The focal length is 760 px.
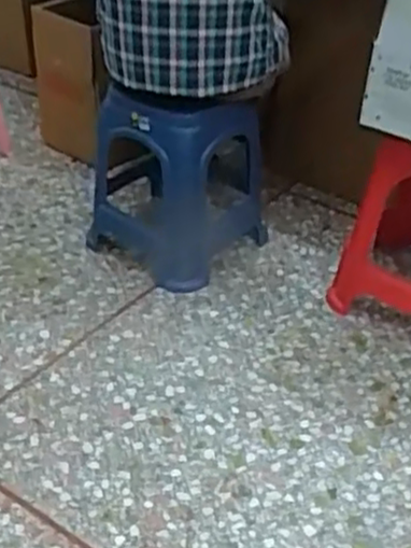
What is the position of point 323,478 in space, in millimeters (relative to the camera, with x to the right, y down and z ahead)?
(219, 379, 1372)

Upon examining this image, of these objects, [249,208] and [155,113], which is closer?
[155,113]

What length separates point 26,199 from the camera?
2174mm

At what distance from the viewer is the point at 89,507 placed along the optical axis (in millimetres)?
1290

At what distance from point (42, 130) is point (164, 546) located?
1.60 meters

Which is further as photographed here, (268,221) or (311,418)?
(268,221)

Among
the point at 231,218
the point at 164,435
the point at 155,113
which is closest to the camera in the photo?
the point at 164,435

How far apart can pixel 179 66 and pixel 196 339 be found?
56.2 centimetres

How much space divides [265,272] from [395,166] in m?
0.45

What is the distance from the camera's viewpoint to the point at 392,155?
155.9cm

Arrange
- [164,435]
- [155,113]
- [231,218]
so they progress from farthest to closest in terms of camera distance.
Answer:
[231,218], [155,113], [164,435]

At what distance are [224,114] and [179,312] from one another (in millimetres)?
446

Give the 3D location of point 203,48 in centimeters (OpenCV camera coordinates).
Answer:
(-0.4, -43.2, 156.4)

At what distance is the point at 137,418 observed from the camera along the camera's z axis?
1484 millimetres

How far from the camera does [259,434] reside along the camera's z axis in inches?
57.71

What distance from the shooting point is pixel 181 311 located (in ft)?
5.76

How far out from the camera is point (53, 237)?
6.589 ft

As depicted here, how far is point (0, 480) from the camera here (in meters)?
1.34

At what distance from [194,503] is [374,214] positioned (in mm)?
774

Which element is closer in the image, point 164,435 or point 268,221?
point 164,435

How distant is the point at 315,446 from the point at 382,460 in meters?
0.13

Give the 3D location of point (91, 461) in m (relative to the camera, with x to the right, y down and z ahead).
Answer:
(-0.213, 0.351, 1.387)

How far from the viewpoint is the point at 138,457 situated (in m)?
1.40
